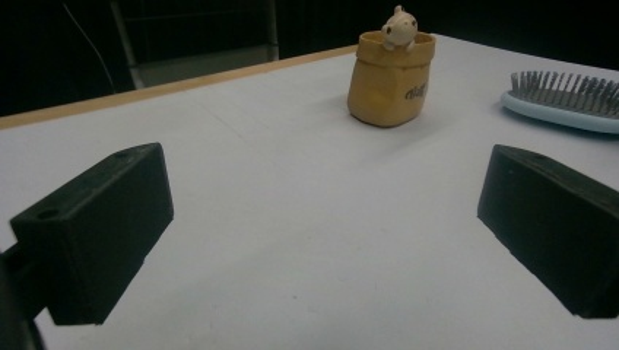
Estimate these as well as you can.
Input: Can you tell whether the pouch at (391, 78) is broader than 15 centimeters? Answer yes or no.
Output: no
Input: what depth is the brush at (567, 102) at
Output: Approximately 33.0 centimeters.
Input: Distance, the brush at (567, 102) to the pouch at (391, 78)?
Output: I get 20.0 centimeters.
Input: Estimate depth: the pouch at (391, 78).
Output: It's 28.8 centimeters away.
